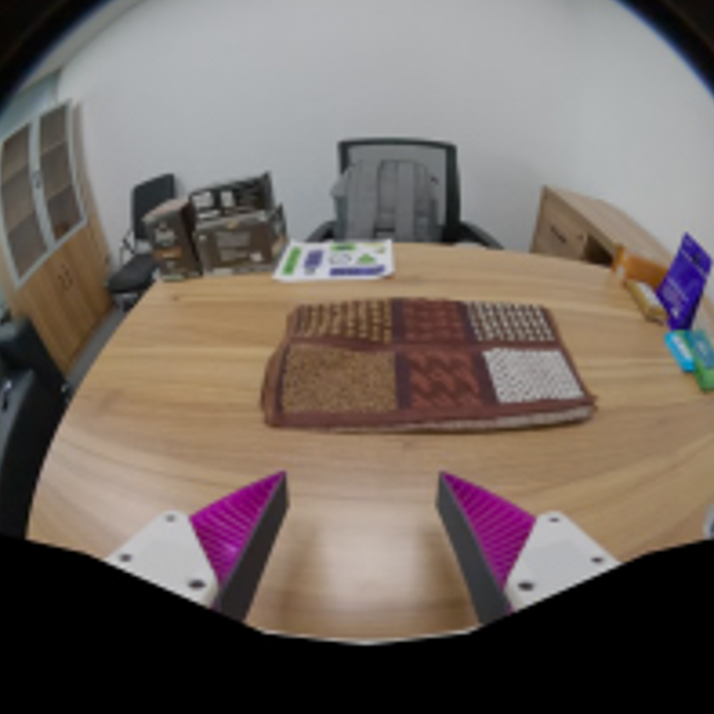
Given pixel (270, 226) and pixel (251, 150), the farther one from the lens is pixel (251, 150).
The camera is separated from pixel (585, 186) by 4.1 feet.
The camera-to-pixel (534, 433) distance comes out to 0.9 feet.
